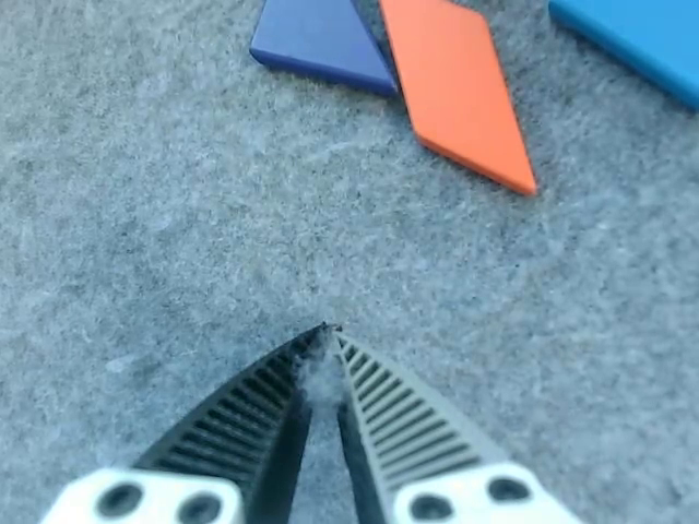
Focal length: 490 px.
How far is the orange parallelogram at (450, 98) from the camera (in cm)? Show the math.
True size ≈ 2.5 cm
Endpoints: (409, 111), (505, 82)
Apparent size = √((505 − 409)² + (111 − 82)²) = 100 px
Distance = focal length × true size / apparent size = 490 × 2.5 / 100 = 12.2 cm
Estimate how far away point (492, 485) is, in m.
0.07
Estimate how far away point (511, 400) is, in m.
0.13
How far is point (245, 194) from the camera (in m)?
0.15
